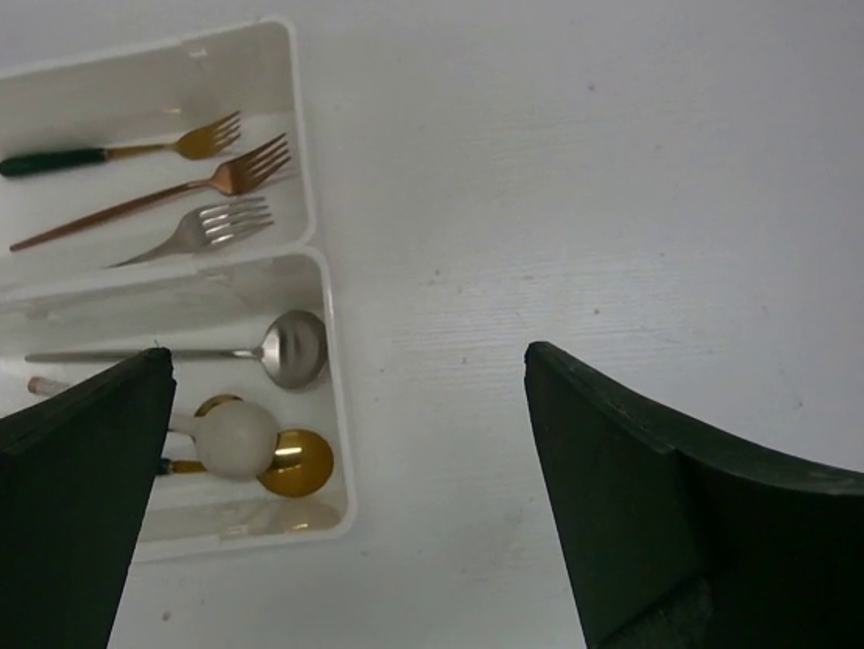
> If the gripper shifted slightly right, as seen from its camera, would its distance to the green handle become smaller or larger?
Larger
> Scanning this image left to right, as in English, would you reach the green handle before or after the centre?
Before
